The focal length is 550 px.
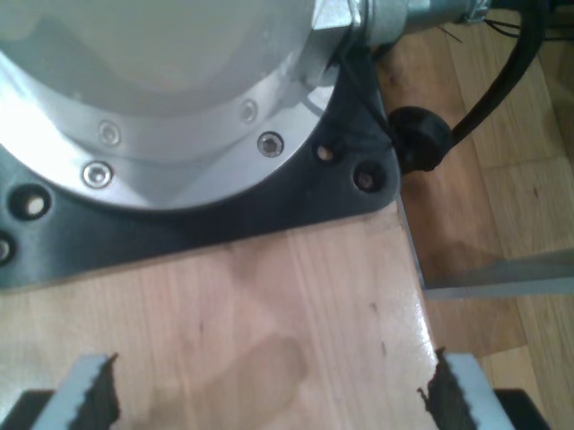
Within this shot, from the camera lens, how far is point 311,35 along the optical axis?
0.150 m

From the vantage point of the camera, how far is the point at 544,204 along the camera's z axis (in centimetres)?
116.0

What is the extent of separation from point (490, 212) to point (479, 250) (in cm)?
8.4

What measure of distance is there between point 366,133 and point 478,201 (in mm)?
1005

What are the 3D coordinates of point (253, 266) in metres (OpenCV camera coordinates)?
(-0.012, 0.016, 0.189)

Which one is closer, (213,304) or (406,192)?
(213,304)

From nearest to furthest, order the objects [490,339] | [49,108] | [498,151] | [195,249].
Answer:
1. [49,108]
2. [195,249]
3. [490,339]
4. [498,151]

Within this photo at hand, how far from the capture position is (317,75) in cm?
18.0

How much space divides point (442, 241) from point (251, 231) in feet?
3.210

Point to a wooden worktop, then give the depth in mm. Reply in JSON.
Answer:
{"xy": [297, 313], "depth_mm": 190}

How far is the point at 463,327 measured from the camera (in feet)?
3.471

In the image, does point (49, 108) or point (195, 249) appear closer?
point (49, 108)

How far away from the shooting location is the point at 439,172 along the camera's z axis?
3.703 feet

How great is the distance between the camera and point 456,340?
1053 millimetres

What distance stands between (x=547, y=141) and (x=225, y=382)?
3.857 ft

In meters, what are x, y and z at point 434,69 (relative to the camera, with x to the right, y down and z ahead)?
(0.318, -0.325, 1.194)

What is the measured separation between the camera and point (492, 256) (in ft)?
3.680

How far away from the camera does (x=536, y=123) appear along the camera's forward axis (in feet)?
3.885
